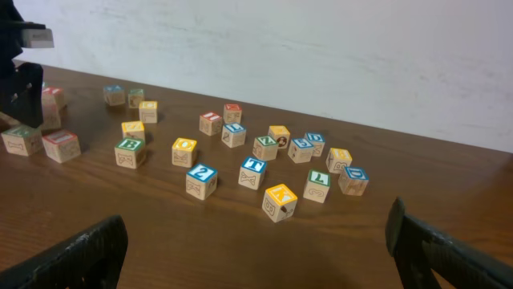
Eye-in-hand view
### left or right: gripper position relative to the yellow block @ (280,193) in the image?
left

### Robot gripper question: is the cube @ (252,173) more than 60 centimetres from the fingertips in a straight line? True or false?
false

